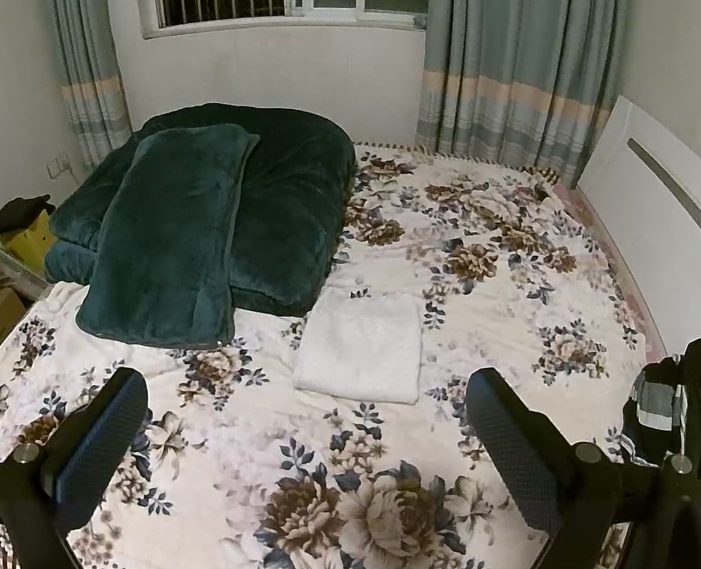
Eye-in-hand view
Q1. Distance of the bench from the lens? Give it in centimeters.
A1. No bench visible

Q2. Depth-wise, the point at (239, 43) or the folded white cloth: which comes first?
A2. folded white cloth

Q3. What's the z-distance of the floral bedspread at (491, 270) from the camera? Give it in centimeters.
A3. 98.8

